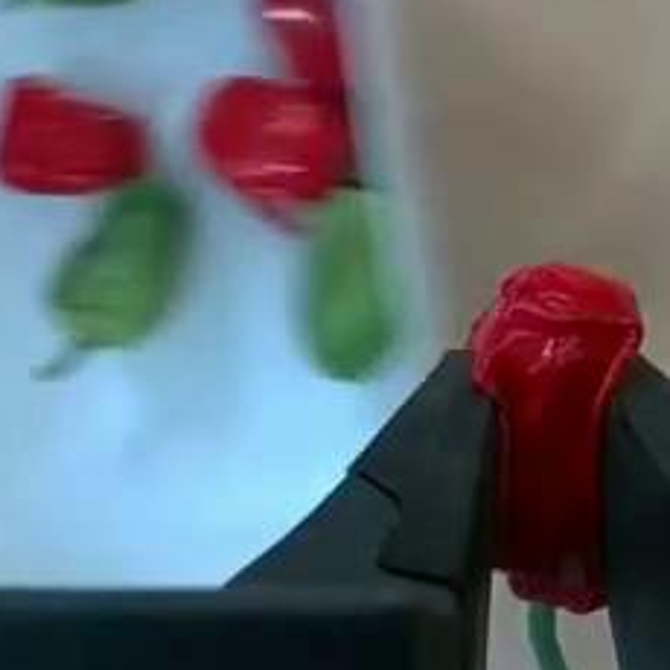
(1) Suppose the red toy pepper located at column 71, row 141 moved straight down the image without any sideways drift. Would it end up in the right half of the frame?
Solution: no
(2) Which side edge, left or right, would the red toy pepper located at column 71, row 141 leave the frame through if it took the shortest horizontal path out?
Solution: left
